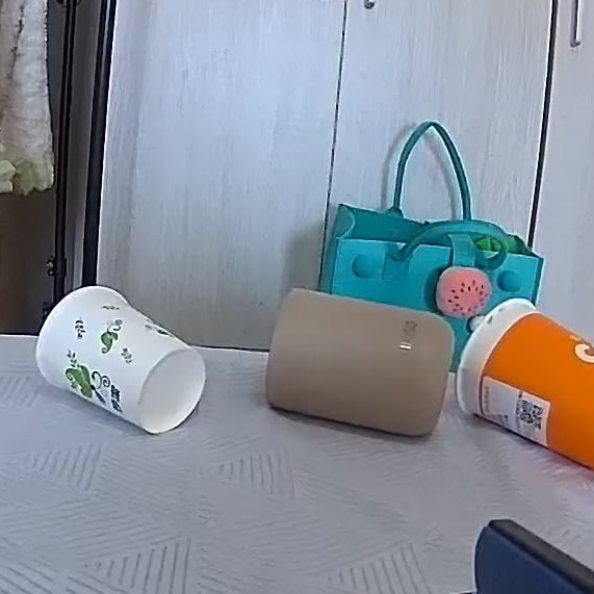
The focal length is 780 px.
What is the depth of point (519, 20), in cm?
109.3
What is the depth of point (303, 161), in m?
1.14
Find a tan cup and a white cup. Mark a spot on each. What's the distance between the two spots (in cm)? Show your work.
Tan cup: at (351, 362), depth ≈ 44.6 cm
White cup: at (102, 347), depth ≈ 43.1 cm
Offset in the image plane ≈ 14.2 cm
Depth offset = 44.6 - 43.1 = 1.5 cm
Distance = √(offset in the image plane² + depth offset²) = √(14.2² + 1.5²) = 14.3 cm
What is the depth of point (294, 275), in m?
1.19
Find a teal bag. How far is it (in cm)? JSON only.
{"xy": [379, 254], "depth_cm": 97.7}
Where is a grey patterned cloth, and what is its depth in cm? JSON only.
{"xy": [252, 568], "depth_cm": 31.0}
